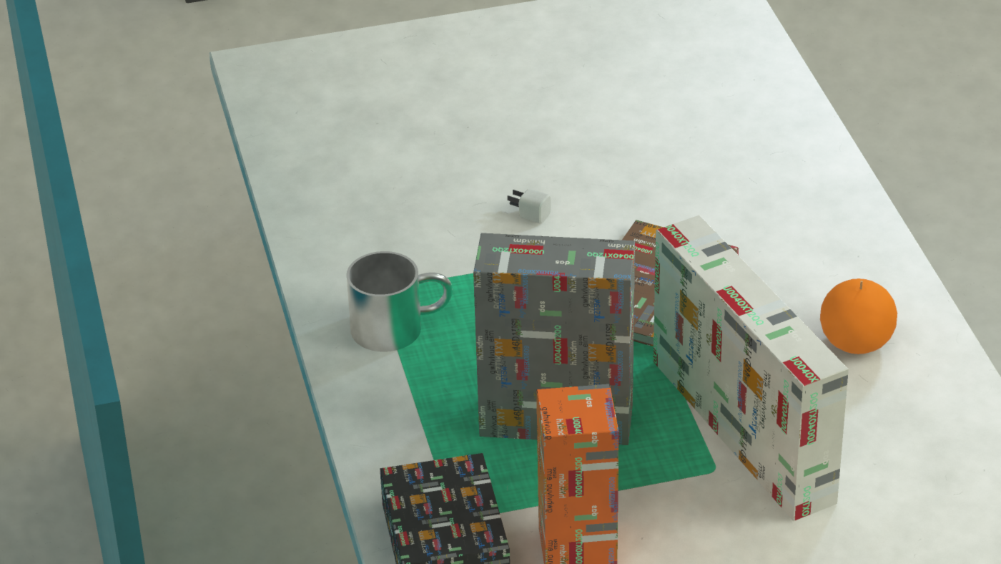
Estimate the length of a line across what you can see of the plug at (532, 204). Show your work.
Actual span ≈ 5.3 cm
Edges: (506, 197), (550, 210)
Span in the image = √((550 - 506)² + (210 - 197)²) = 46 px
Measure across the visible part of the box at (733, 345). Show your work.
Actual span ≈ 29.6 cm
Edges: (656, 257), (839, 466)
Span in the image = √((839 - 656)² + (466 - 257)²) = 278 px
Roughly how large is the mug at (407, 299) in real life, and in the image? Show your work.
Actual span ≈ 11.5 cm
Edges: (349, 304), (451, 296)
Span in the image = √((451 - 349)² + (304 - 296)²) = 102 px
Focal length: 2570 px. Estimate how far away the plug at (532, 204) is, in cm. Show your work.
Distance from the camera = focal length · actual span / span in the image = 2570 · 5.3 / 46 = 296.1 cm
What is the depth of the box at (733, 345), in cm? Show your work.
Distance from the camera = focal length · actual span / span in the image = 2570 · 29.6 / 278 = 273.6 cm
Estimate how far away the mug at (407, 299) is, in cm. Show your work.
Distance from the camera = focal length · actual span / span in the image = 2570 · 11.5 / 102 = 289.8 cm
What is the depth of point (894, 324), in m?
2.735
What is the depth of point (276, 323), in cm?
377.8
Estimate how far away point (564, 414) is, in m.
2.420
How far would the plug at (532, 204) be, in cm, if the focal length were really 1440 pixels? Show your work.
Distance from the camera = focal length · actual span / span in the image = 1440 · 5.3 / 46 = 165.9 cm
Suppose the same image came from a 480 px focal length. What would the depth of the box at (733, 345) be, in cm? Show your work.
Distance from the camera = focal length · actual span / span in the image = 480 · 29.6 / 278 = 51.1 cm
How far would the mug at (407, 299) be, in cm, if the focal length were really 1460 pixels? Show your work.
Distance from the camera = focal length · actual span / span in the image = 1460 · 11.5 / 102 = 164.6 cm
